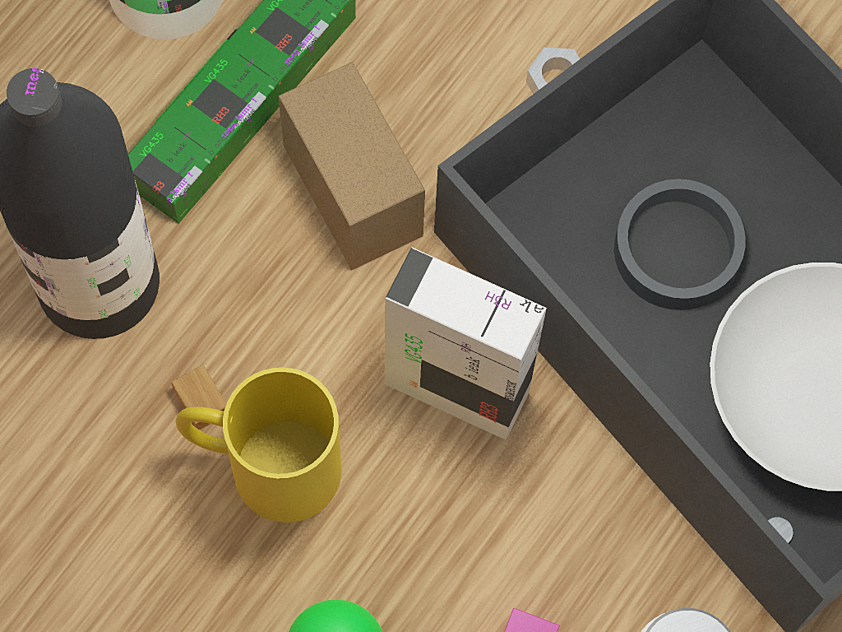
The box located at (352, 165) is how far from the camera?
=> 4.9 feet
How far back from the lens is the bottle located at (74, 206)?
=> 4.4 feet
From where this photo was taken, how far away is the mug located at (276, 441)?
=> 5.0 feet
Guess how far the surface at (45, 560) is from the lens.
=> 4.9 feet
